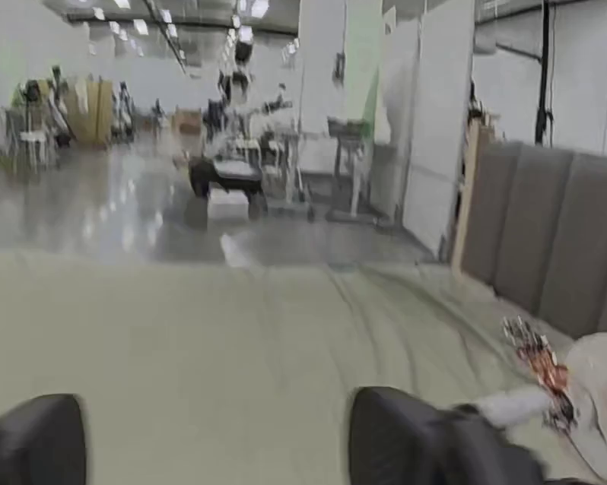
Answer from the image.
* **the spot at pixel (12, 198) distance to camera:** 3.229 m.
* **the spot at pixel (69, 337) distance to camera:** 0.569 m.
* **the spot at pixel (225, 10) distance to camera:** 6.803 m.
* **the spot at pixel (315, 397) distance to camera:** 0.545 m.
* **the spot at pixel (287, 461) distance to camera:** 0.427 m.
* **the spot at pixel (414, 112) distance to camera:** 3.293 m.
* **the spot at pixel (287, 461) → the spot at pixel (315, 397) length:** 0.125 m.
